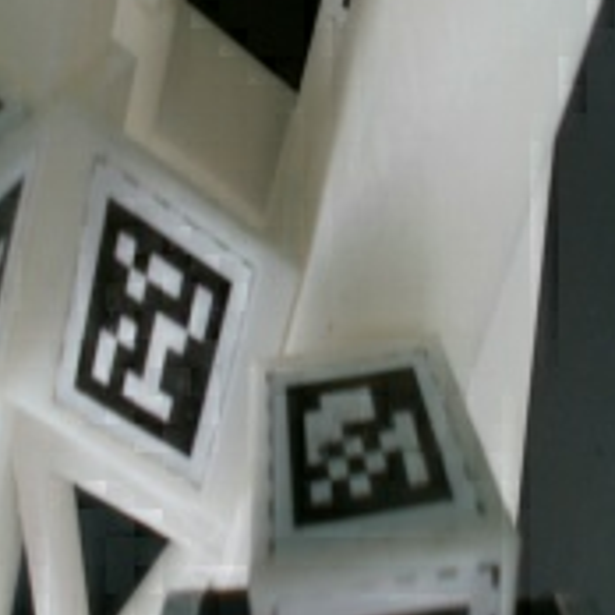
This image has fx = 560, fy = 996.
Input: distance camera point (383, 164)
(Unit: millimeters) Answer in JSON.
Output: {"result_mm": 88}
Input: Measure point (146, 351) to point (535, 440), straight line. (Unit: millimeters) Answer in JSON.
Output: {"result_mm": 166}
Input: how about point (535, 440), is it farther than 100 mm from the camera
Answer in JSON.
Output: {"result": true}
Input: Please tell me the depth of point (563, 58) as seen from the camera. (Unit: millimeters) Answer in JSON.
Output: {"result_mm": 85}
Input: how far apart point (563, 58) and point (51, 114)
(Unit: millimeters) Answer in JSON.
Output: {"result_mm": 78}
